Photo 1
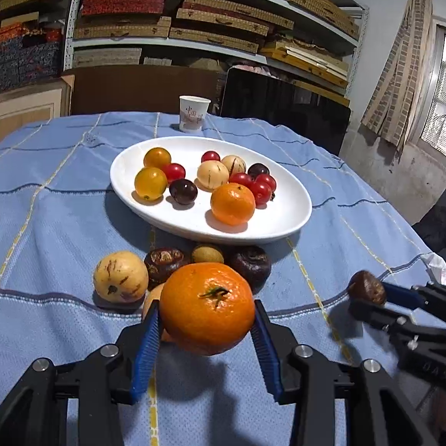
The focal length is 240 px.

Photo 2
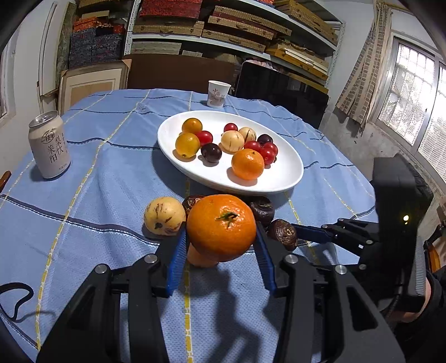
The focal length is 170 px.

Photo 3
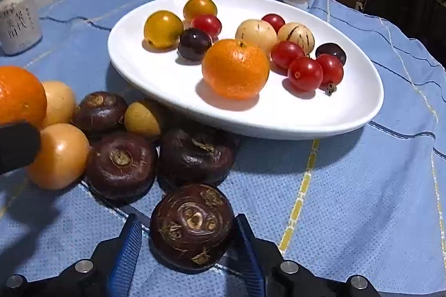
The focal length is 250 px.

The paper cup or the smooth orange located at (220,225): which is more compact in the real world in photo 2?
the smooth orange
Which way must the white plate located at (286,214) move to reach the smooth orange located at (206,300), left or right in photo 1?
left
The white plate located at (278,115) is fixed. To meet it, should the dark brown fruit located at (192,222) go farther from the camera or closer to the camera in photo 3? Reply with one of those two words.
farther
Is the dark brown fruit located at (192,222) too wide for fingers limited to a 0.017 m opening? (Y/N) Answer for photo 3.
Y
